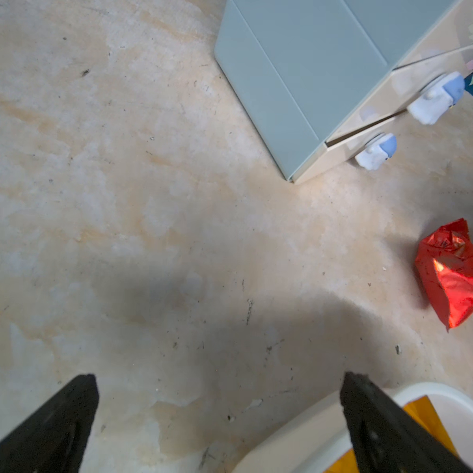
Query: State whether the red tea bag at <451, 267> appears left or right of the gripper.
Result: Right
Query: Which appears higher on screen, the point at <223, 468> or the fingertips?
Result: The fingertips
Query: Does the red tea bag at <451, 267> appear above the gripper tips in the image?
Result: Yes
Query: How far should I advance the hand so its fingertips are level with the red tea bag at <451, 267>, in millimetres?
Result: 108 millimetres
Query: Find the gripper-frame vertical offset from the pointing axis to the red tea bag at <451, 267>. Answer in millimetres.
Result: Down by 23 millimetres
